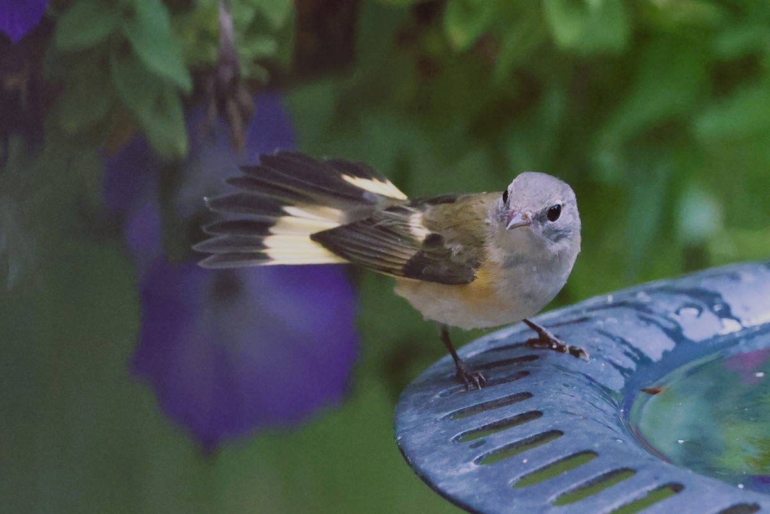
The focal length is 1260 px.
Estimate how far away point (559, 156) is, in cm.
47.7
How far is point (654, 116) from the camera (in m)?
0.45
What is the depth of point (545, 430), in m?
0.28
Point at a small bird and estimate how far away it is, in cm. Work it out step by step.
Location: (409, 240)
Opposite edges: (208, 200), (569, 271)
Span in the image = sqrt((569 - 208)**2 + (271 - 200)**2) = 368 px
Physical span ~ 10.5 cm
Distance from the camera = focal length * physical span / span in the image = 1260 * 10.5 / 368 = 36.0 cm
